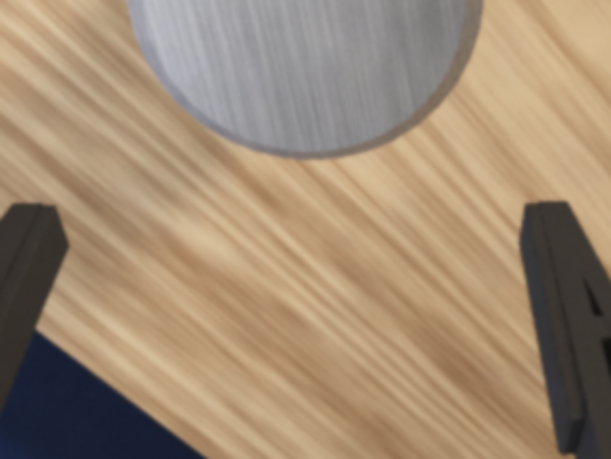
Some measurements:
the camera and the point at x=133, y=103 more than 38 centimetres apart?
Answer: nope
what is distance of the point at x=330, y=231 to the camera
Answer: about 30.8 centimetres
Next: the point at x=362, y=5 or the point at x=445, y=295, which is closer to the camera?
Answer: the point at x=362, y=5
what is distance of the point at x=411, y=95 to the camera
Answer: about 14.6 centimetres
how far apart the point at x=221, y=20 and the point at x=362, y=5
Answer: about 2.6 centimetres
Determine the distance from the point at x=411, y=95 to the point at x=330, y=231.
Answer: about 16.4 centimetres
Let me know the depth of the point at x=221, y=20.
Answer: about 14.1 centimetres
